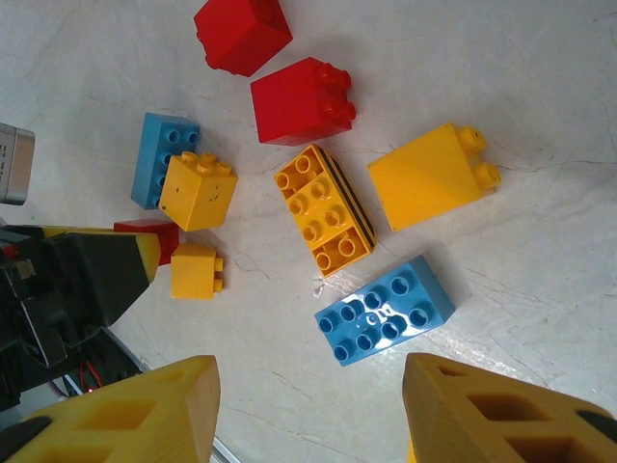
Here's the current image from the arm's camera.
[INFO] depth difference (the blue lego at (386, 309) farther than the spot at pixel (470, 170)): 1.7 inches
[INFO] viewer distance to the spot at pixel (120, 41): 12.1 inches
[INFO] the spot at pixel (209, 54) camera depth: 8.3 inches
[INFO] the spot at pixel (498, 76) depth (from camera): 6.2 inches
